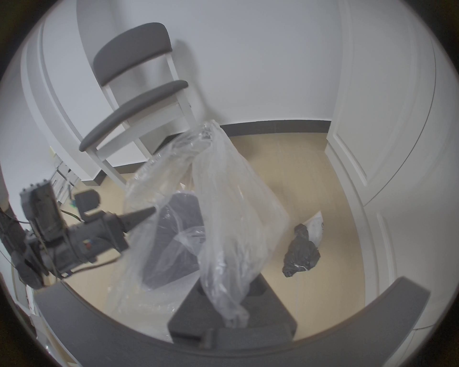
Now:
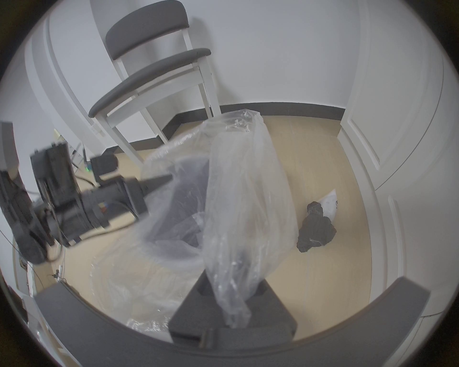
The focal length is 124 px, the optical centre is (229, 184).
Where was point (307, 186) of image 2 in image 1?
[294, 206]
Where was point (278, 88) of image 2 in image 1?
[263, 107]
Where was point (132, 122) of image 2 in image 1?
[123, 146]
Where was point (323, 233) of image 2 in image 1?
[307, 258]
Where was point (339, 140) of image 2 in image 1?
[326, 154]
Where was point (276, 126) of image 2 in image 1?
[263, 145]
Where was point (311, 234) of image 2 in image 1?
[296, 260]
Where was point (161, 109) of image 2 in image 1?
[150, 133]
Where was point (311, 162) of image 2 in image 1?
[298, 181]
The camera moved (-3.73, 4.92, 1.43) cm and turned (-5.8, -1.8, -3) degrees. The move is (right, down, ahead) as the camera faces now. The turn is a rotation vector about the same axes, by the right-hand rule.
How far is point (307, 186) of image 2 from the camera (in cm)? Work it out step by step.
Match in image 1: (294, 206)
Lens distortion: too large to triangulate
Depth ≈ 43.5 cm
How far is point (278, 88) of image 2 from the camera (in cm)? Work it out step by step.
Match in image 1: (263, 107)
Lens distortion: too large to triangulate
Depth ≈ 58.0 cm
